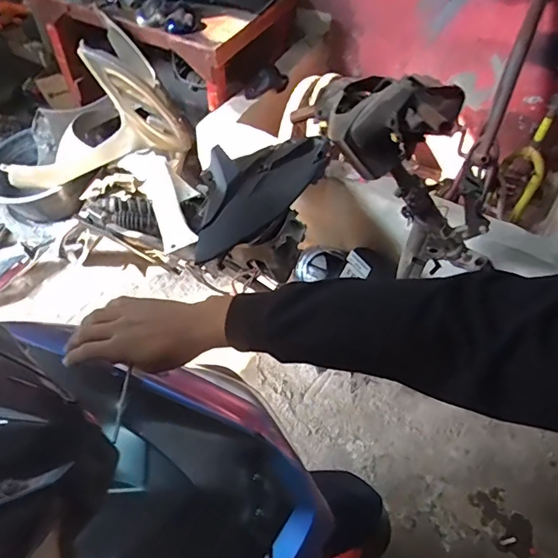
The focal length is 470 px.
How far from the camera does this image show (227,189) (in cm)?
125.9

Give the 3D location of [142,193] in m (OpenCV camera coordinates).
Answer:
(-0.432, -0.272, 1.490)

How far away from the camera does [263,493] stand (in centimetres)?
54.0

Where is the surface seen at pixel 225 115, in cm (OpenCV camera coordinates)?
(-18.2, -55.8, 160.7)

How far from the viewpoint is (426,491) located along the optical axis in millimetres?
1300

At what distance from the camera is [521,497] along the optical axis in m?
1.341

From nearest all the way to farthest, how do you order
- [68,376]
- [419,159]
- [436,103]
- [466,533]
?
[68,376] < [436,103] < [466,533] < [419,159]

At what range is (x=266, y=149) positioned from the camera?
1499 millimetres

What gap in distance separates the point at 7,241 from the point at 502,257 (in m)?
1.776

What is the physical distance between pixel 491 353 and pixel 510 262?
106.5 centimetres

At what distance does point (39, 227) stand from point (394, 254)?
1.331m

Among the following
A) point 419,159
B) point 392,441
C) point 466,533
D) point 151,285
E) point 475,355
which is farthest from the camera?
point 419,159

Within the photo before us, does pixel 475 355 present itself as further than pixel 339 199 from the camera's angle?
No

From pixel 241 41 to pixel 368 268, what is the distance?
88.0 cm

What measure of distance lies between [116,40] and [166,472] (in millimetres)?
1546

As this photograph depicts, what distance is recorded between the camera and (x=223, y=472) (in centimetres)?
53.1

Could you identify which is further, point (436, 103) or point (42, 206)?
point (42, 206)

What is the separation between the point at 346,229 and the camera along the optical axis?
1.509 meters

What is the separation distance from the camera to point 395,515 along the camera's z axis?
4.152 ft

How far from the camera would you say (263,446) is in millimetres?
580

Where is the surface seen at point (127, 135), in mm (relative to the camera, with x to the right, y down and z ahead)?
(-513, -484, 1592)

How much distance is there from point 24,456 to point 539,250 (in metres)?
1.251

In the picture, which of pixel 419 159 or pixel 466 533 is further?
pixel 419 159
